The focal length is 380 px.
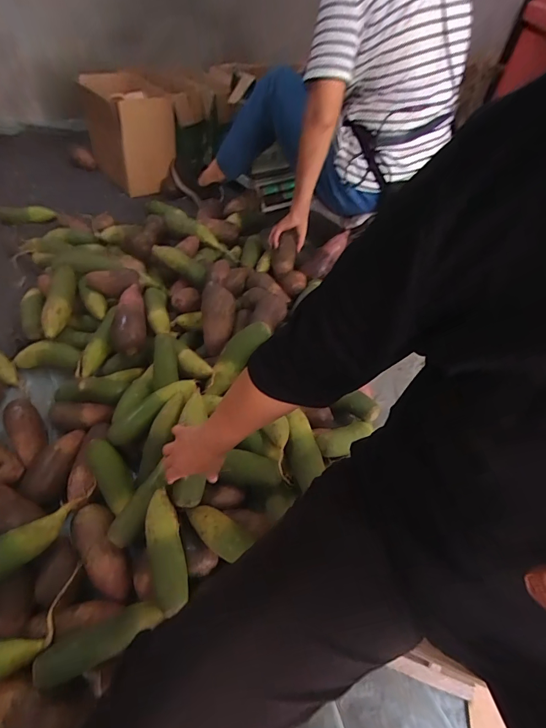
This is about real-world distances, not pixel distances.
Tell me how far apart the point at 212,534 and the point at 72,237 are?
1.118 metres

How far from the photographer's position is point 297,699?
24.0cm

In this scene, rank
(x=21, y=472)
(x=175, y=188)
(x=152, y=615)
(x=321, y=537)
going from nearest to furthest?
(x=321, y=537) → (x=152, y=615) → (x=21, y=472) → (x=175, y=188)

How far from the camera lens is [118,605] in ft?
1.712

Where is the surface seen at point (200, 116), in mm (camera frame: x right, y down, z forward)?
(-337, -1071, 1932)

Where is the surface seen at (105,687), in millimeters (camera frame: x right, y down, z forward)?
(-233, 447, 448)

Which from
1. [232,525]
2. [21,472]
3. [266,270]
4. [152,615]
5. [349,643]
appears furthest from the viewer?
[266,270]

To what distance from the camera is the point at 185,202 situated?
1631 mm

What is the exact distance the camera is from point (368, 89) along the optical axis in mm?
1069

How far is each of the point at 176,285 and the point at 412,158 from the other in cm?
71.5

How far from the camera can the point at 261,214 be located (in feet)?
5.328

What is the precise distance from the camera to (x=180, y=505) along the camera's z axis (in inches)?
24.18

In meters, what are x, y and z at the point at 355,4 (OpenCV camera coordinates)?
(0.167, -0.740, 0.975)

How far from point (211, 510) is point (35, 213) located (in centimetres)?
131.6

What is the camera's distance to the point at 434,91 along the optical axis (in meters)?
1.082

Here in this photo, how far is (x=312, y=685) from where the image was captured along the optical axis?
25.4 cm

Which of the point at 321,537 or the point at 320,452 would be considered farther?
the point at 320,452

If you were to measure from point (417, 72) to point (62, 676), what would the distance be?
53.48 inches

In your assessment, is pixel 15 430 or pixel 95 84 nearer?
pixel 15 430

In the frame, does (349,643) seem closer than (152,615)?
Yes

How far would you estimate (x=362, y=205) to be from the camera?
1219 millimetres

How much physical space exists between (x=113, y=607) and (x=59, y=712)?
0.449 ft
